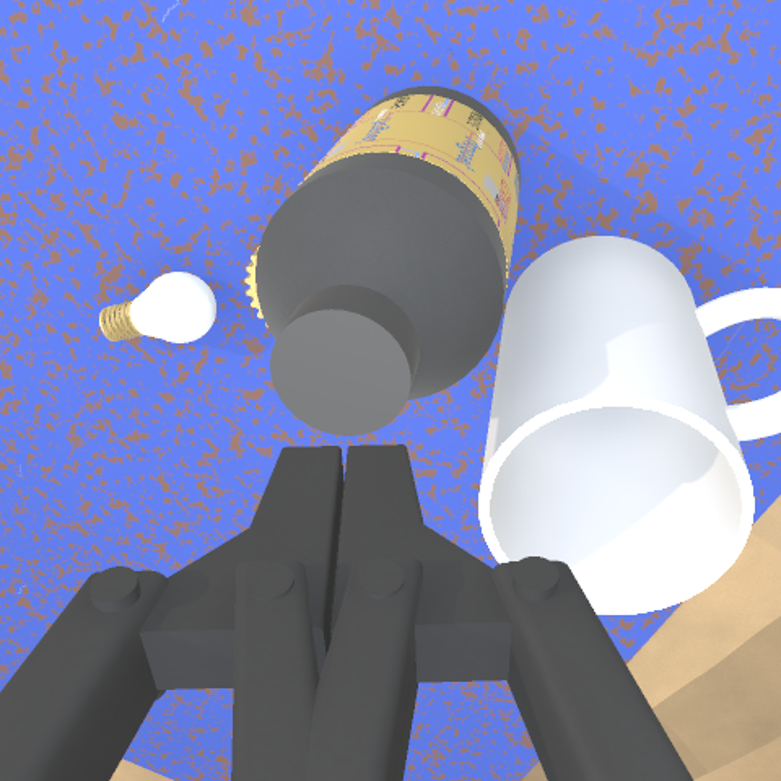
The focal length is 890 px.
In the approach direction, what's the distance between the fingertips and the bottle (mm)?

93

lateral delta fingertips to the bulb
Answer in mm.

83 left

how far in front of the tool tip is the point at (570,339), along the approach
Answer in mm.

124

